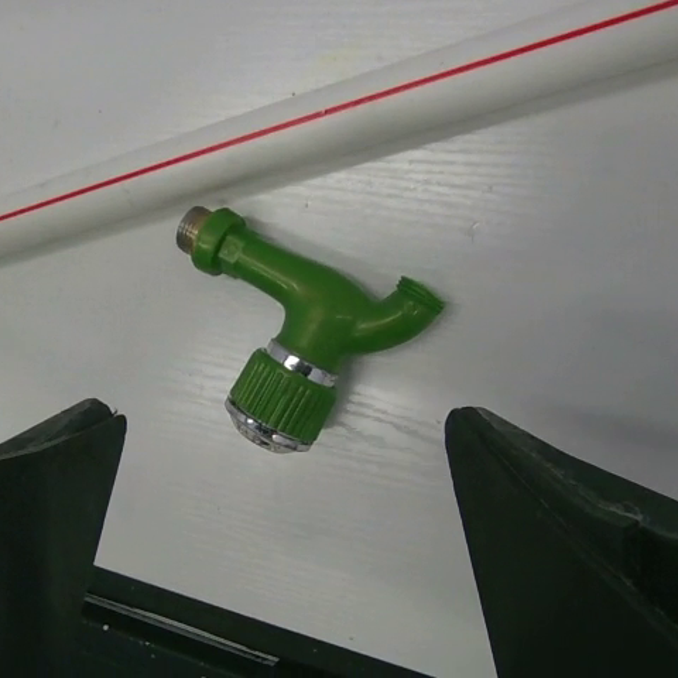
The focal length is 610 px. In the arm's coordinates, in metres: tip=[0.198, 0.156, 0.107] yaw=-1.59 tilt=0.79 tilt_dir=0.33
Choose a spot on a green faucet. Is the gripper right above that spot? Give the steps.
Green faucet: pixel (343, 324)
Going straight down, the gripper lands at: (361, 353)
Gap right in the image: about -0.006 m
Gap up in the image: about 0.012 m
Image right, in the arm's axes = (cos(yaw), sin(yaw)) = (cos(-1.59), sin(-1.59)) = (-0.019, -1.000)
Image up, in the arm's axes = (-sin(yaw), cos(yaw)) = (1.000, -0.019)
Move = gap right * image right + gap up * image up = -0.006 * (-0.019, -1.000) + 0.012 * (1.000, -0.019) = (0.012, 0.006) m
Goal = tip + move = (0.198, 0.156) + (0.012, 0.006) = (0.210, 0.162) m
Distance to move = sqrt(0.012^2 + 0.006^2) = 0.013 m
Lined up (within 0.02 m)? 0.013 < 0.02, so yes
